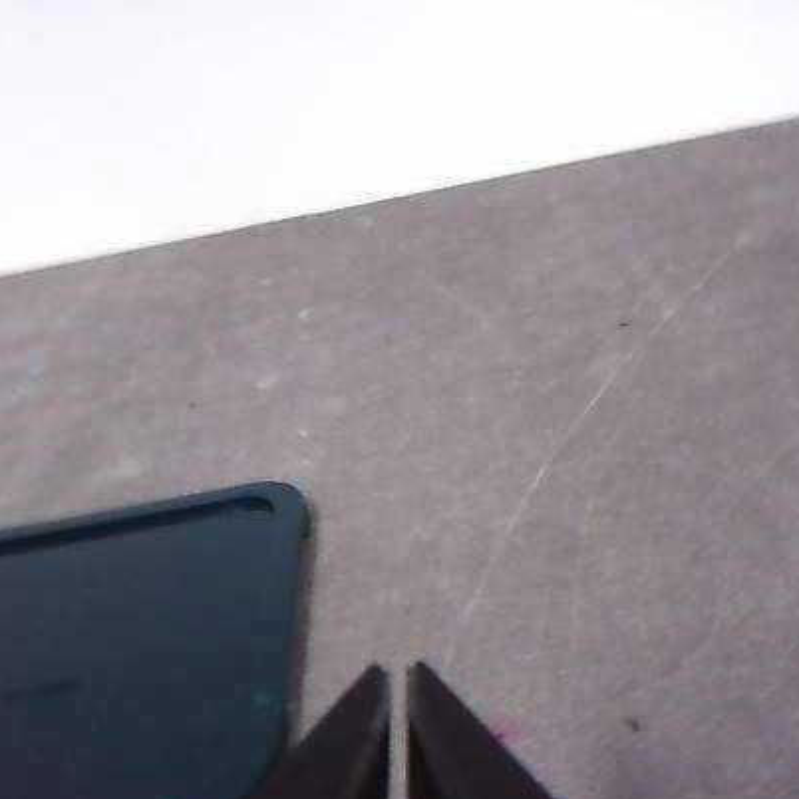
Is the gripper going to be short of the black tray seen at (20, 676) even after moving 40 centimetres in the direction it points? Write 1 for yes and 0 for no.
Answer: 0
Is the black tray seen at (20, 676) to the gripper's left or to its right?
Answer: left
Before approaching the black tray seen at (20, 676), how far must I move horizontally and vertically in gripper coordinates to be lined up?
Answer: left by 13.1 centimetres / down by 10.8 centimetres
